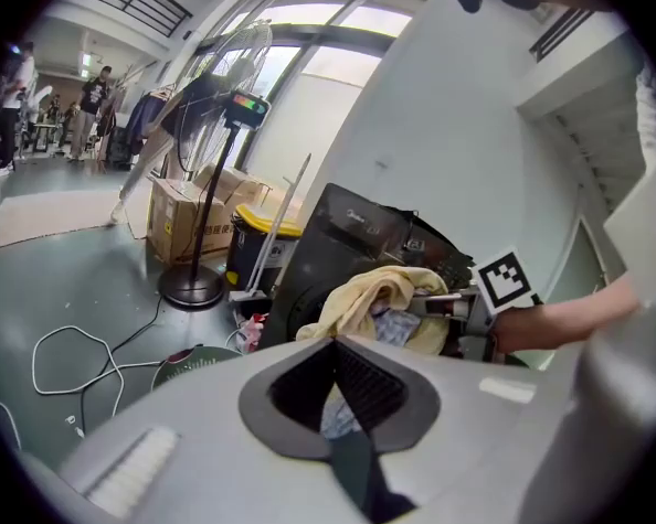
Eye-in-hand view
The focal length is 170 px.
Prompt: camera to the surface at (410, 316) distance pls
Measure in meters.
Response: 0.233 m

Prompt: How far do you reckon the surface at (247, 237) is from the surface at (410, 316) (meters)?
Response: 0.937 m

Prompt: Along the viewing direction, how far away is the surface at (330, 257) (meters)?
Response: 0.417 m

